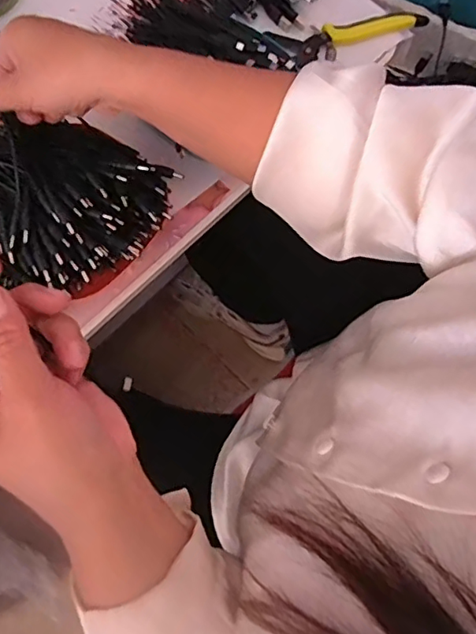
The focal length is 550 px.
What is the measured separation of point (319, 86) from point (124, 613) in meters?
0.30

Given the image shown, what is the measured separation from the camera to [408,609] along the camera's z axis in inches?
8.93

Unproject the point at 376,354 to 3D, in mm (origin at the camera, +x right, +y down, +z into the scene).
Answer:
(80, 20, 331)

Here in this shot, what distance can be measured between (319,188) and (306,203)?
17 mm

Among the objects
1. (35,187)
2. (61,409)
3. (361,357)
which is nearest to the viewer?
(61,409)

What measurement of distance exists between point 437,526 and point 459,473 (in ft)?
0.08

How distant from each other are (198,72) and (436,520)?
0.884ft

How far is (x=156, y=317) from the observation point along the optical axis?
35.94 inches

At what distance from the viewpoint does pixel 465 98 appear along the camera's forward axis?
32.9 centimetres

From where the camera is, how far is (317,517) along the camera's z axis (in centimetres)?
28.4

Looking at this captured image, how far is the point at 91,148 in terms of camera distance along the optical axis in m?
0.40

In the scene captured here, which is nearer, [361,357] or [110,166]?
[361,357]

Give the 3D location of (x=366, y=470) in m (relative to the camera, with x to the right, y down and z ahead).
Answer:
(0.062, 0.073, 0.282)

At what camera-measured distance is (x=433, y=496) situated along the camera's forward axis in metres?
0.25

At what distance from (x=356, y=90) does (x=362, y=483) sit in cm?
22.2

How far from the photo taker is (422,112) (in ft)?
1.07

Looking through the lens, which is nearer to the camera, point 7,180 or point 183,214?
point 7,180

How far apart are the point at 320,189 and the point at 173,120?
0.343 ft

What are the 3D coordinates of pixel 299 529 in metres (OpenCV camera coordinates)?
(0.030, 0.102, 0.288)

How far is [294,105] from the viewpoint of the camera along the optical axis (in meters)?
0.32

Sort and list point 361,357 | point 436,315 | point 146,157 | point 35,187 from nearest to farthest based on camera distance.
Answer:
point 436,315 → point 361,357 → point 35,187 → point 146,157

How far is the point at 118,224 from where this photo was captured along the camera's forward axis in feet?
1.31

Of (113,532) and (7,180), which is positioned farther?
(7,180)
